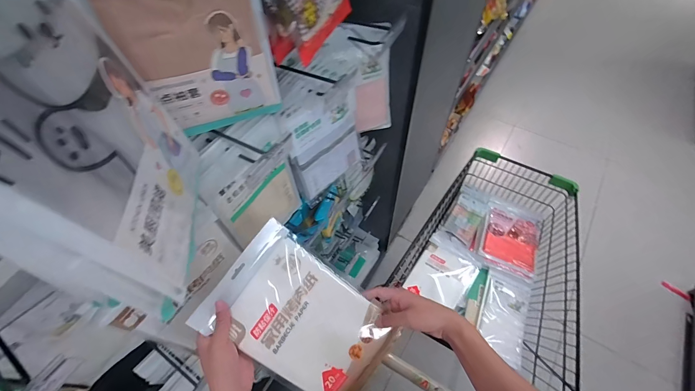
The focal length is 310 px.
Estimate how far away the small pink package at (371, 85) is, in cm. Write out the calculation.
Opposite edges: (386, 50), (388, 127)
True size: about 20.5 cm
Size in pixels = sqrt((388 - 386)^2 + (127 - 50)^2) = 77 px
Depth = focal length * true size / size in pixels = 310 * 20.5 / 77 = 82.5 cm
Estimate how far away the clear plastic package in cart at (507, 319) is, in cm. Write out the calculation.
Opposite edges: (523, 281), (511, 367)
True size: about 29.5 cm
Size in pixels = sqrt((523 - 511)^2 + (367 - 281)^2) = 87 px
Depth = focal length * true size / size in pixels = 310 * 29.5 / 87 = 105.1 cm
